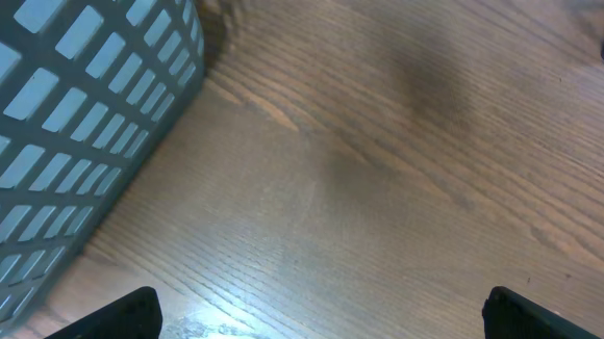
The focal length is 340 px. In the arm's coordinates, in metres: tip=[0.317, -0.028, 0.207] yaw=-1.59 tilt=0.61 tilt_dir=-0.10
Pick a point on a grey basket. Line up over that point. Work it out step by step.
Grey basket: pixel (93, 61)
Where the gripper would land: (304, 261)
Gap right in the image ≈ -0.115 m
Gap up in the image ≈ 0.111 m
Image right, in the arm's axes = (cos(yaw), sin(yaw)) = (cos(-1.59), sin(-1.59)) = (-0.019, -1.000)
Image up, in the arm's axes = (-sin(yaw), cos(yaw)) = (1.000, -0.019)
Move = gap right × image right + gap up × image up = -0.115 × (-0.019, -1.000) + 0.111 × (1.000, -0.019) = (0.113, 0.113) m
Target = tip + move = (0.317, -0.028) + (0.113, 0.113) = (0.430, 0.085) m
Distance to move = √(0.113² + 0.113²) = 0.160 m
Lined up before moving (within 0.02 m)? 0.160 ≥ 0.02, so no
